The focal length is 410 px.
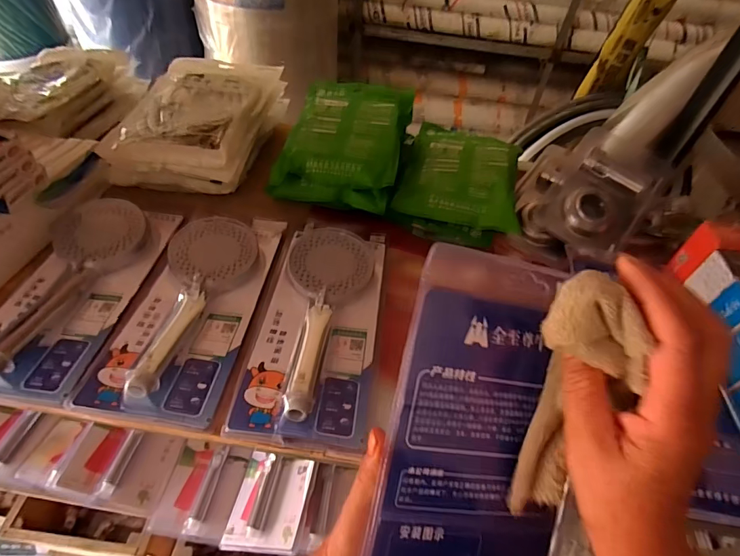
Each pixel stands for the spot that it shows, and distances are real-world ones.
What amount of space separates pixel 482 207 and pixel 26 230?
586 millimetres

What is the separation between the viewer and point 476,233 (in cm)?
59.2

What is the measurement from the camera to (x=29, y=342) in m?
0.413

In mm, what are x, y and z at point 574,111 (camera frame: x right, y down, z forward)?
(422, -343, 850)

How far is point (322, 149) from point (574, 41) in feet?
7.856

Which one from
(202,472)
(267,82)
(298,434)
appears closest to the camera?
(298,434)

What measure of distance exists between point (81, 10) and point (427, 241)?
2080 millimetres

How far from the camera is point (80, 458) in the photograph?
0.747 meters

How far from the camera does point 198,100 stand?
658 mm

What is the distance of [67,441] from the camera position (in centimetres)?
82.2

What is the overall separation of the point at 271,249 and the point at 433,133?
1.282 feet

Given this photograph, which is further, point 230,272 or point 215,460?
point 215,460

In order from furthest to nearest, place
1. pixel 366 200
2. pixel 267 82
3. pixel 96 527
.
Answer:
pixel 96 527, pixel 267 82, pixel 366 200

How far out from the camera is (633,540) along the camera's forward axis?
0.201 meters

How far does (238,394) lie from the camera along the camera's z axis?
40.5cm

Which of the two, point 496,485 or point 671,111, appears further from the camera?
point 671,111

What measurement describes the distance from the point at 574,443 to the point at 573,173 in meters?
0.529

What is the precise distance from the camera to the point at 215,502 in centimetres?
77.6

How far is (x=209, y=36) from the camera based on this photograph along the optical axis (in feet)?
5.840

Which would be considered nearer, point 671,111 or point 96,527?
point 671,111

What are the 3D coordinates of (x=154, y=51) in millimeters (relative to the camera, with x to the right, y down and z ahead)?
(-974, -1023, 1859)

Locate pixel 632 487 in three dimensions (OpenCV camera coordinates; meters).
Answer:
(0.125, 0.100, 0.197)

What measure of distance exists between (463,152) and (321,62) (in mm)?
1467
